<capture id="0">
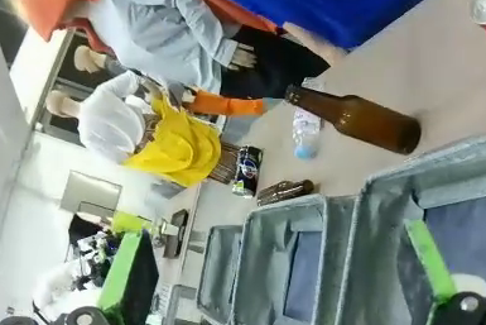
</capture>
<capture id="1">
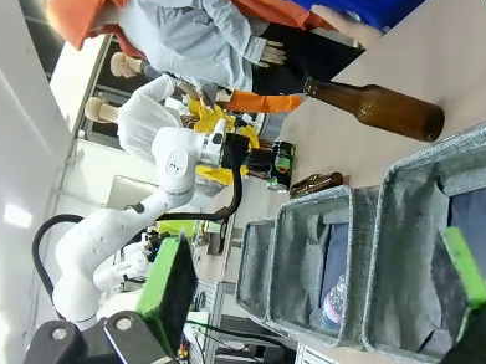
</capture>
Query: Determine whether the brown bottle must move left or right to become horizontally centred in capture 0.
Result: left
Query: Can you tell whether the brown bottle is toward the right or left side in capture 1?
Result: right
